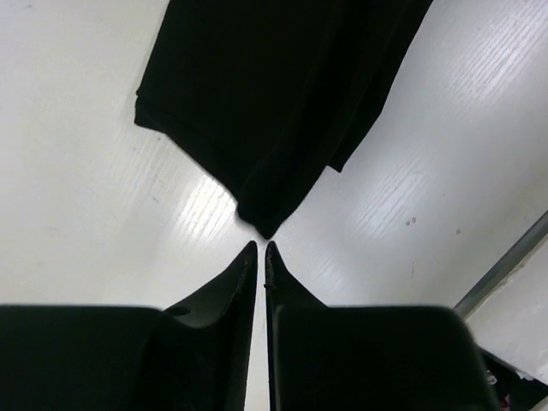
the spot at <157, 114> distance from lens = 25 centimeters
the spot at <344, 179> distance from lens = 26 centimeters
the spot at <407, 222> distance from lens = 27 centimeters
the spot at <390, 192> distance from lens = 26 centimeters
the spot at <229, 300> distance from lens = 8 centimeters
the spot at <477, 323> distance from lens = 29 centimeters
